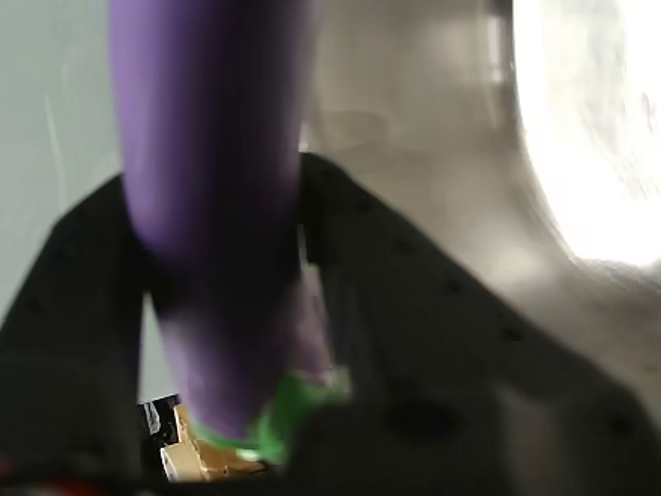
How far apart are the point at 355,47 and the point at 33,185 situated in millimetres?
274

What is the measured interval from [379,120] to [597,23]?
88 millimetres

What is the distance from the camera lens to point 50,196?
406 millimetres

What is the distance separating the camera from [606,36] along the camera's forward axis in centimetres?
20.2

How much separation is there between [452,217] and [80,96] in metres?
0.272

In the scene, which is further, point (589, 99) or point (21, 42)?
point (21, 42)

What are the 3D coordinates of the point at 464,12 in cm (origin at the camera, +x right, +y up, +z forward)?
(5.1, 8.8, 22.8)

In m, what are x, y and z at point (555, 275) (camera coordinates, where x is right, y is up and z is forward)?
(0.082, -0.011, 0.226)

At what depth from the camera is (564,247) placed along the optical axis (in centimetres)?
23.0

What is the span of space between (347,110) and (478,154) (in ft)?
0.175

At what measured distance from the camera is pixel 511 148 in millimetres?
239

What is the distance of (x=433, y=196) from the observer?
231mm

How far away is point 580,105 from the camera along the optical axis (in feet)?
0.717

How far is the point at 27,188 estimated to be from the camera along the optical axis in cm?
39.6

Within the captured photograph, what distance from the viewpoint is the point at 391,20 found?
220 millimetres

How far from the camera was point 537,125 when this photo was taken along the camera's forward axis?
234 mm

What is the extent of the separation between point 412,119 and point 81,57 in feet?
0.817

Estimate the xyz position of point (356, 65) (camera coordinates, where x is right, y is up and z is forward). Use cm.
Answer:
(0.9, 6.4, 22.1)

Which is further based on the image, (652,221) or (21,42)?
(21,42)

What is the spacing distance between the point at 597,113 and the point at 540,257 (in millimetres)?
57
